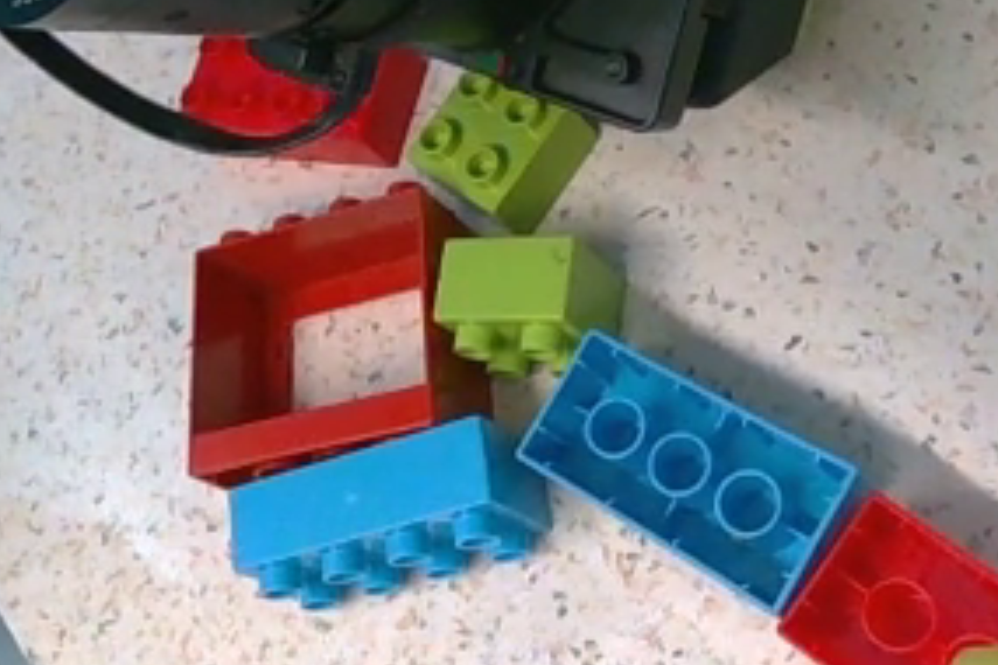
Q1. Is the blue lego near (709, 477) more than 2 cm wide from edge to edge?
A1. Yes.

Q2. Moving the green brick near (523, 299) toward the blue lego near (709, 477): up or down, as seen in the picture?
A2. Down.

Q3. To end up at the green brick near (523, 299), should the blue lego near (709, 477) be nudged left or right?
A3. Left.

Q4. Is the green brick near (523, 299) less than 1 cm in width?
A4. No.

